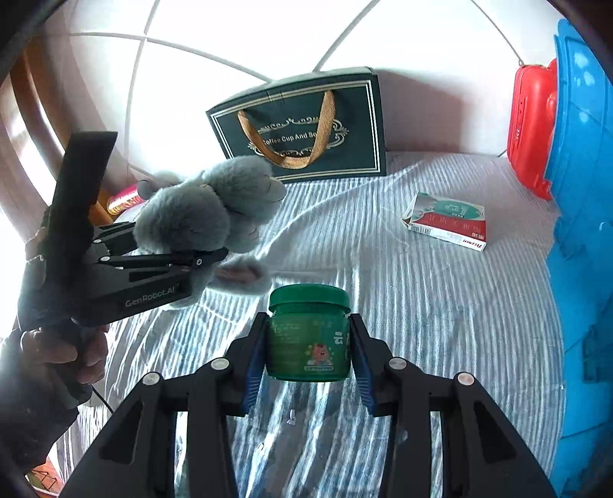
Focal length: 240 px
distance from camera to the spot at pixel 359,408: 0.176 meters.
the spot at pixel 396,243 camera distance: 0.280 meters.
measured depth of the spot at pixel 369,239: 0.292 meters.
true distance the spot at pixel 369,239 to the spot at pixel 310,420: 0.219 meters.
